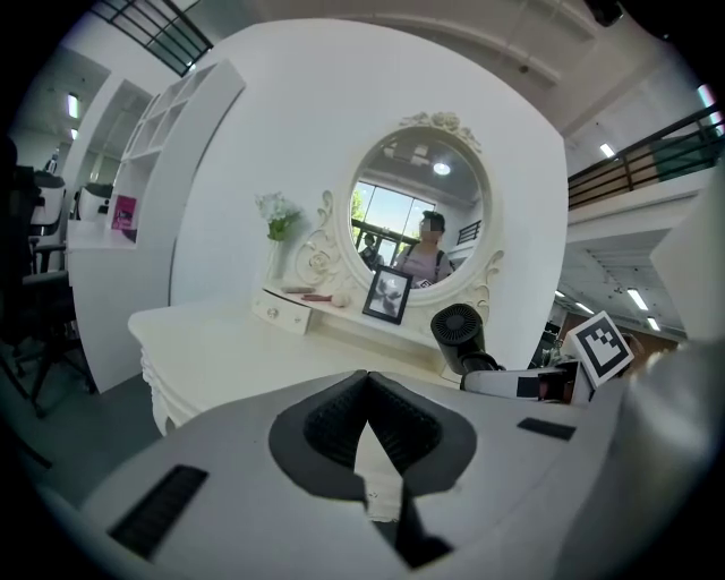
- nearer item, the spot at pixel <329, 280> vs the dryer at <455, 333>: dryer at <455, 333>
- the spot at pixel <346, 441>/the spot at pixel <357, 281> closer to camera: spot at pixel <346, 441>
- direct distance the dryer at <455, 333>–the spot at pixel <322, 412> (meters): 0.20
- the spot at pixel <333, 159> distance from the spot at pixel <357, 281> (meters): 0.42
